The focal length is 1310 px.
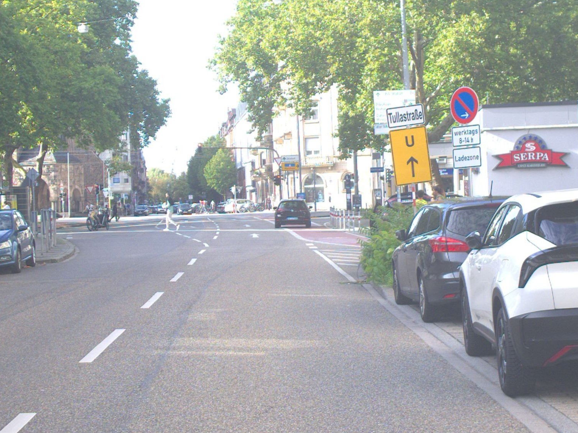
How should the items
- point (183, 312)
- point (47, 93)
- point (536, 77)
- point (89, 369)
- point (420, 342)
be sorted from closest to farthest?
point (89, 369)
point (420, 342)
point (183, 312)
point (536, 77)
point (47, 93)

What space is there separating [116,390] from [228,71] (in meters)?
56.9

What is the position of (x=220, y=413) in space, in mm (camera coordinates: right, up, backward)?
(-486, -1399, -9374)

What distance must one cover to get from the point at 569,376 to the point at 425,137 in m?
11.5

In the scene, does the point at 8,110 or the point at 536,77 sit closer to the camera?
the point at 536,77

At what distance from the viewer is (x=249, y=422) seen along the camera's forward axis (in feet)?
30.0

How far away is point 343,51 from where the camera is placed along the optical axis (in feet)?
186

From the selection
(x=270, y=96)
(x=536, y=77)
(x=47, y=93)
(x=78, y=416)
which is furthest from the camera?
(x=47, y=93)

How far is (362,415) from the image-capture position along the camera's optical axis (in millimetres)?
9392

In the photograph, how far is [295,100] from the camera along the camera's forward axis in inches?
2582

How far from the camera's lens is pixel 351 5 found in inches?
2110

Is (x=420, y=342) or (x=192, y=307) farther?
(x=192, y=307)

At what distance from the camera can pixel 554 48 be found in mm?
53394

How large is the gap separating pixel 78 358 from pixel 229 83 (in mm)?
54730

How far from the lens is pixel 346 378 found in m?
11.4

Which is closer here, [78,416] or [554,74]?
[78,416]

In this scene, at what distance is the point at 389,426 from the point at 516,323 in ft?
4.20

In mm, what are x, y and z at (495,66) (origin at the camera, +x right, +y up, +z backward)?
(8204, 5952, -52308)

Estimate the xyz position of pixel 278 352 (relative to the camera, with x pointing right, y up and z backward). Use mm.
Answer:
(-106, -1369, -13308)

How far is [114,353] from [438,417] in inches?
188

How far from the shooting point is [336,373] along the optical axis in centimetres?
1166

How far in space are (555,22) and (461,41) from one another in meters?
5.51

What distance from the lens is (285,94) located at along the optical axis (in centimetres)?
6578
